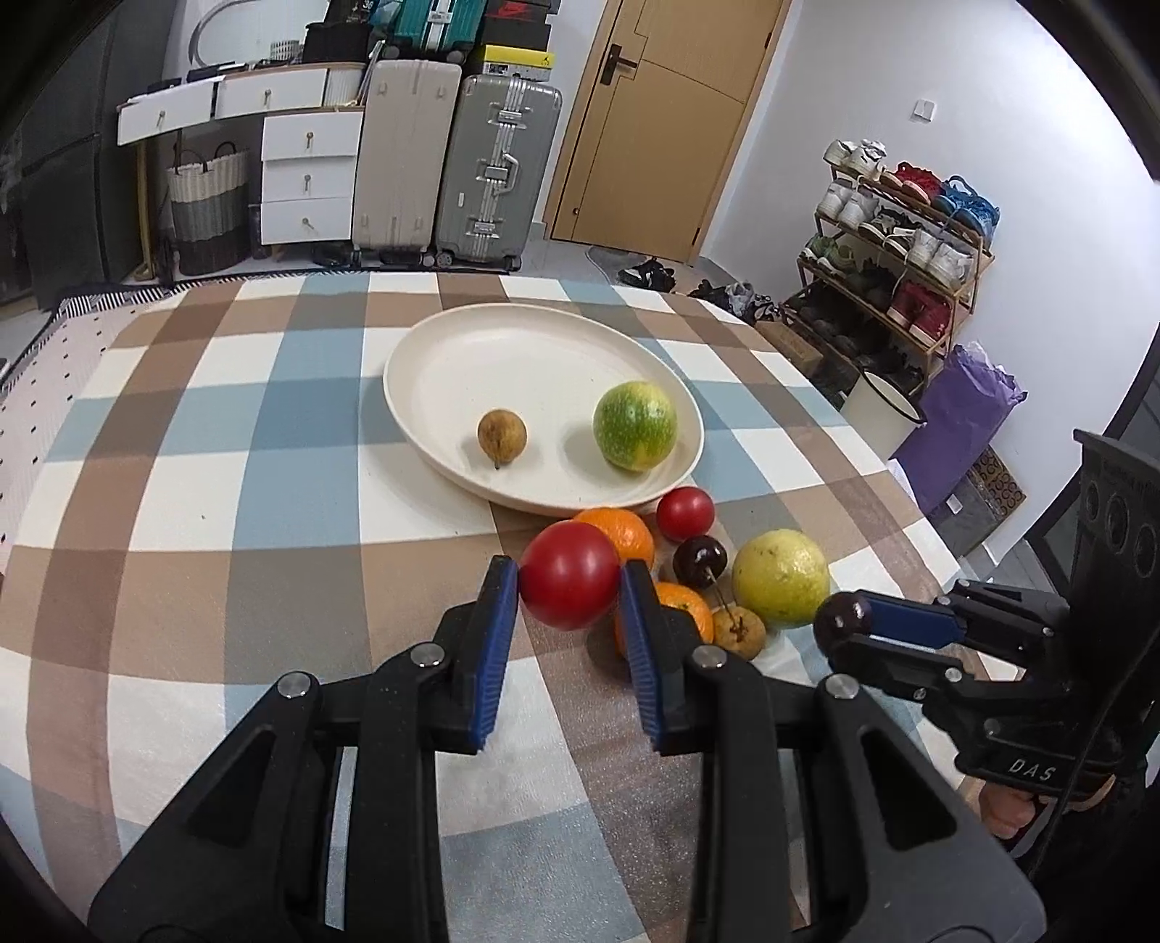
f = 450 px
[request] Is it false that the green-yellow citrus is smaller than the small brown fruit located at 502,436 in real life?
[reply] Yes.
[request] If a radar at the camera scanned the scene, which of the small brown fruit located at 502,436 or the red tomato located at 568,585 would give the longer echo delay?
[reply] The small brown fruit.
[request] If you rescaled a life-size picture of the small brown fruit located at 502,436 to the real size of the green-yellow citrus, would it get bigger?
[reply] Yes.
